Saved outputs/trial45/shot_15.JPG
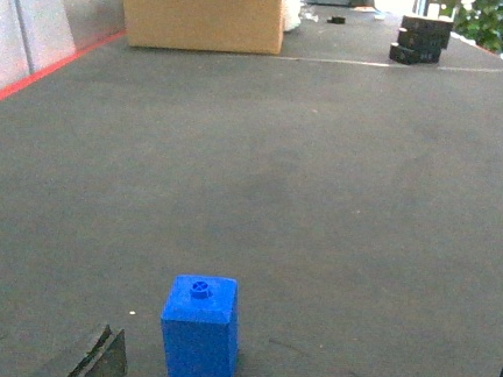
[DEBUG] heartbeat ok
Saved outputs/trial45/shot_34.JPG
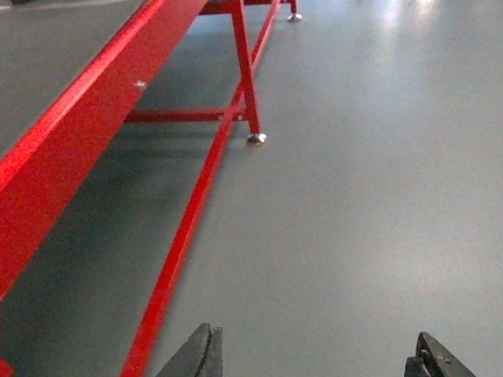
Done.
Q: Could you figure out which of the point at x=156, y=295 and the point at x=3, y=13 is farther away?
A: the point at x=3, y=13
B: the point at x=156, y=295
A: B: the point at x=156, y=295
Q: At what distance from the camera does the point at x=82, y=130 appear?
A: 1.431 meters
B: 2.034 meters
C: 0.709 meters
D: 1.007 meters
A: C: 0.709 meters
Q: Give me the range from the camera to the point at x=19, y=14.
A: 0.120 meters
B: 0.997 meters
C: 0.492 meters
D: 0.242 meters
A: B: 0.997 meters
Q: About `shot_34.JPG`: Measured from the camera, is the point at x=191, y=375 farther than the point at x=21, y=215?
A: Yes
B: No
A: B: No
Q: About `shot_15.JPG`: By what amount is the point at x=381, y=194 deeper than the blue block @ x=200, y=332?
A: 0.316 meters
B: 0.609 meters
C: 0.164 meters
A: A: 0.316 meters
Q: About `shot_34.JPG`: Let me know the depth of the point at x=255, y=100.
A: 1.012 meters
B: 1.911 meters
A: B: 1.911 meters
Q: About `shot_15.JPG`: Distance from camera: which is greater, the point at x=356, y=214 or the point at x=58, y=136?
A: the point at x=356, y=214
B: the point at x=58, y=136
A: B: the point at x=58, y=136
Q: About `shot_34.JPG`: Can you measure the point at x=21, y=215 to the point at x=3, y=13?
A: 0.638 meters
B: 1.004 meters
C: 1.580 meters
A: A: 0.638 meters
